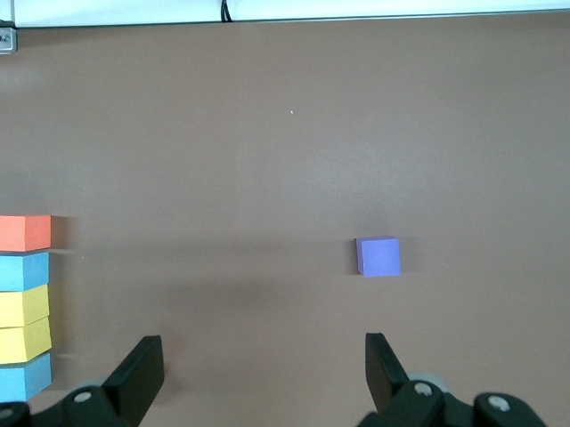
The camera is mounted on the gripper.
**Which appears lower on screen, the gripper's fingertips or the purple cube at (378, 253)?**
The gripper's fingertips

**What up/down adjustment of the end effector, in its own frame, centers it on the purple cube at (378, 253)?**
Down 4.8 centimeters

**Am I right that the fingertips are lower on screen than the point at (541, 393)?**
No

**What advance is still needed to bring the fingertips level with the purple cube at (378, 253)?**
38.9 centimeters

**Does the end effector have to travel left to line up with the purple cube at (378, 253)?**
No

